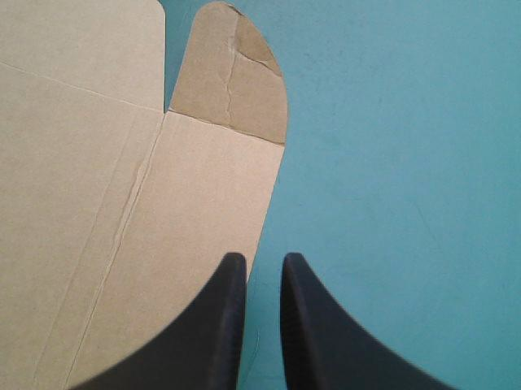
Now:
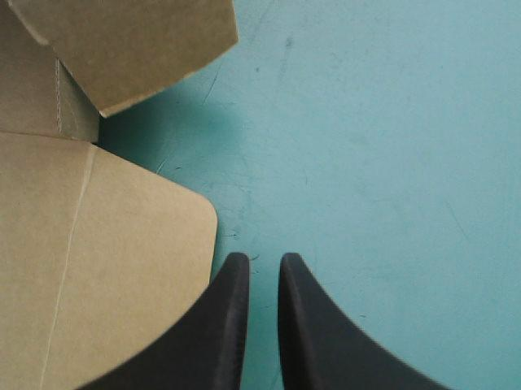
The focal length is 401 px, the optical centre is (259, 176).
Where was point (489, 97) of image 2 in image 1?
[456, 100]
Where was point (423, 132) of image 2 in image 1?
[393, 133]
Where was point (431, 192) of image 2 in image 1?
[401, 192]
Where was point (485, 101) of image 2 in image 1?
[452, 103]
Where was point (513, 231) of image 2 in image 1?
[477, 229]
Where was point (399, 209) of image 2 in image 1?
[369, 208]
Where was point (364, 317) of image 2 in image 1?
hidden
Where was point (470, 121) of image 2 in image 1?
[438, 123]
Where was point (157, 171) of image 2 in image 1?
moved
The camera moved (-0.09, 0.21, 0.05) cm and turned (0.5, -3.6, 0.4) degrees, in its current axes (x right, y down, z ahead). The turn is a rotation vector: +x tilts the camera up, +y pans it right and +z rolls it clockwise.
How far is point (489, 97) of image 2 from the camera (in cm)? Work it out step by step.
In image 1: (456, 100)
Lens distortion: small
Corrected for the turn = (456, 100) rotated by (-0.5, 3.6, -0.4) degrees = (487, 100)
Parallax in y = 100 - 97 = 3 px, too small to triangulate
Estimated depth ≈ 34.0 cm
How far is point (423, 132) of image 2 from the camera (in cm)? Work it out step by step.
In image 1: (393, 133)
Lens distortion: small
Corrected for the turn = (393, 133) rotated by (-0.5, 3.6, -0.4) degrees = (421, 135)
Parallax in y = 135 - 132 = 3 px, too small to triangulate
Estimated depth ≈ 33.1 cm
